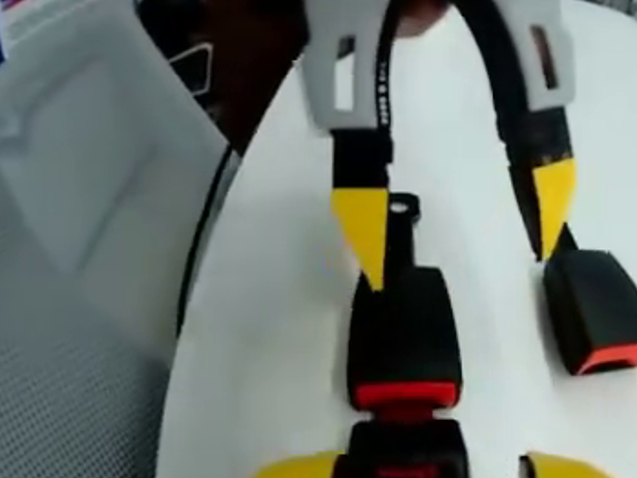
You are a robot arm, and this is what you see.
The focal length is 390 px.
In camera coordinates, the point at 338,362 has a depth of 7.4 inches.
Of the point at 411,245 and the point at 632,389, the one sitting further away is the point at 411,245.
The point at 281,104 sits 16.0 inches from the camera.
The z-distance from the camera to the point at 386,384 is 5.7 inches.
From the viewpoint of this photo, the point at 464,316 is 7.6 inches away.
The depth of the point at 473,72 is 17.0 inches.
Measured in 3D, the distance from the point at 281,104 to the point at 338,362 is 12.1 inches.
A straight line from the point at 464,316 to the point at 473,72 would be 14.5 inches long.
